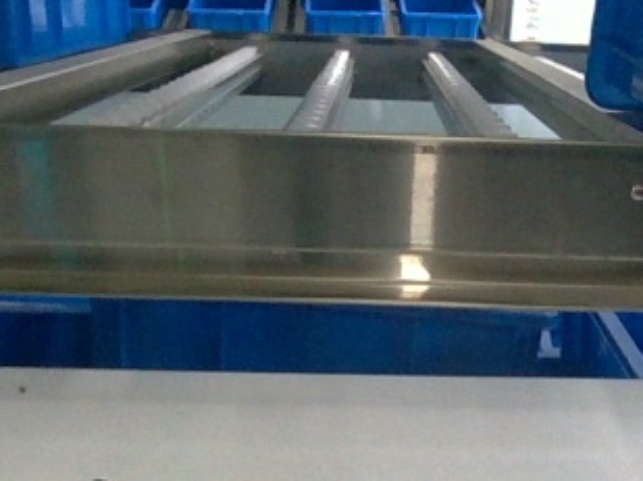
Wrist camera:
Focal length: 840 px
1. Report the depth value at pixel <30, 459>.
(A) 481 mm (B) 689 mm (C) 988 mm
A
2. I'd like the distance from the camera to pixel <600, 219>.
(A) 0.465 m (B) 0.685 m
A
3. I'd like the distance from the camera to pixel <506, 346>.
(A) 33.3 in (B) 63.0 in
A
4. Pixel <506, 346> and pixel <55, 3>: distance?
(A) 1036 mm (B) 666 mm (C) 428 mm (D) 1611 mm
B
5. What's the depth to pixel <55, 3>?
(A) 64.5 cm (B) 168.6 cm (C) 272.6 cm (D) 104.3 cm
D
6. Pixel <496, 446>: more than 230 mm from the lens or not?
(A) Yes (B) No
A
